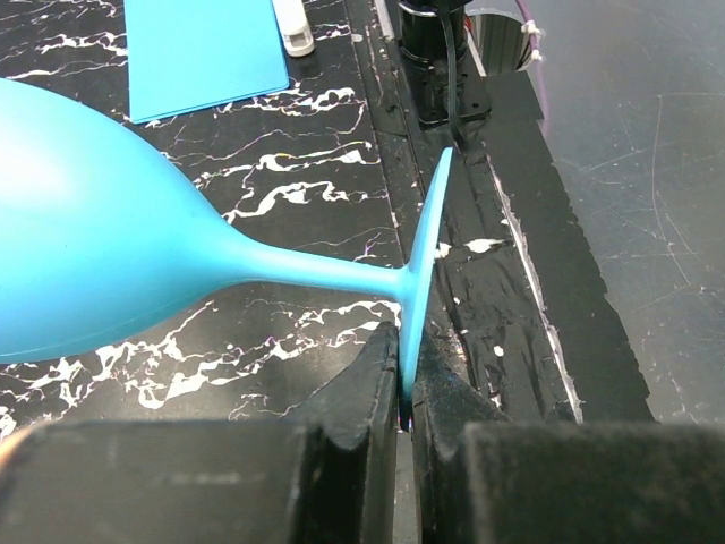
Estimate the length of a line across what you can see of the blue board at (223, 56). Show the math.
Real span ≈ 16.8 cm
Edges: (128, 61), (283, 54)
Apparent span = √((283 - 128)² + (61 - 54)²) = 155 px
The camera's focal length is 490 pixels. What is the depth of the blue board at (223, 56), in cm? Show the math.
Depth = focal length · real span / apparent span = 490 · 16.8 / 155 = 53.1 cm
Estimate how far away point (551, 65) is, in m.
0.48
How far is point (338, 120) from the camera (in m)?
0.47
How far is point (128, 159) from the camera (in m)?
0.12
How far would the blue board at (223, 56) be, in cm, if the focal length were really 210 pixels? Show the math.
Depth = focal length · real span / apparent span = 210 · 16.8 / 155 = 22.8 cm
